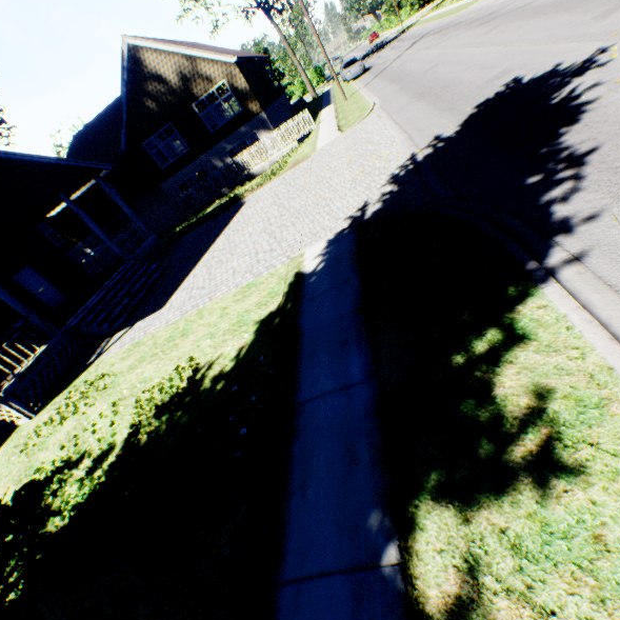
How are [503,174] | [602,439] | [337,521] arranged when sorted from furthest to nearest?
[503,174]
[337,521]
[602,439]

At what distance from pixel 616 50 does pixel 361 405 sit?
30.1 feet

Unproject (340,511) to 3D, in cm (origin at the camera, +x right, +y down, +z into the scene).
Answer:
(27, 176, 298)

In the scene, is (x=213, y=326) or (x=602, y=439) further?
(x=213, y=326)

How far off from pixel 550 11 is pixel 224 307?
15726 mm

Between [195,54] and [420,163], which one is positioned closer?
[420,163]

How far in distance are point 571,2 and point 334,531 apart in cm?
1738

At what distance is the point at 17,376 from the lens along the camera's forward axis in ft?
31.7

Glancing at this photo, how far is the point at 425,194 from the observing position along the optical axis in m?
6.69

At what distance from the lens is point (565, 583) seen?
6.44 feet

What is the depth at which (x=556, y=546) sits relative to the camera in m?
2.09

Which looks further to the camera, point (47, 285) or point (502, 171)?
point (47, 285)

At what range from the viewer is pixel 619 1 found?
8.83 m

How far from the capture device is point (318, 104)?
34.6 metres

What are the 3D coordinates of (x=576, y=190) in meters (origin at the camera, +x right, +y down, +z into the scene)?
(3.59, -1.62, 4.47)

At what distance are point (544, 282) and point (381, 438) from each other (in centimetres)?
238

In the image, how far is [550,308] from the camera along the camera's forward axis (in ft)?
10.8

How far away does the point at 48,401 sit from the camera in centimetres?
1011

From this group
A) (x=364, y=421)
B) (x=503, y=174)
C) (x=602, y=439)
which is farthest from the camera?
(x=503, y=174)

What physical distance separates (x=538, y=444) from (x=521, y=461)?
0.60 ft

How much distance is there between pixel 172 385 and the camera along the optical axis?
21.5ft

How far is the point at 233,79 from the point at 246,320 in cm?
2233

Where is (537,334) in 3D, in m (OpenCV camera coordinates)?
(2.16, 0.23, 3.17)
